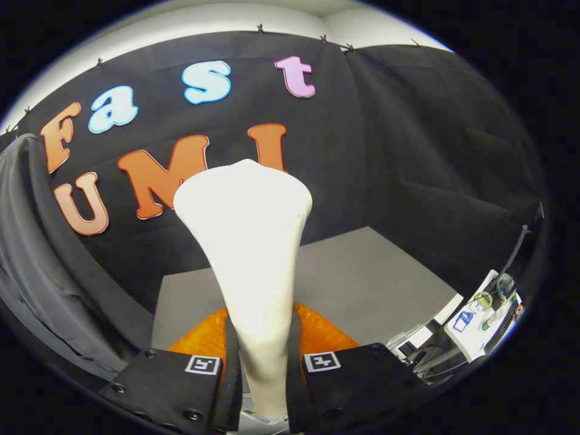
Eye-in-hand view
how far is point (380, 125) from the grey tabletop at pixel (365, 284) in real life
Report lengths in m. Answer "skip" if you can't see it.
1.014
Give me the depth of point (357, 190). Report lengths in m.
1.162
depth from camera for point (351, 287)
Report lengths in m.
0.349
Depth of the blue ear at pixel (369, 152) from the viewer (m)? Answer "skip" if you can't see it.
skip
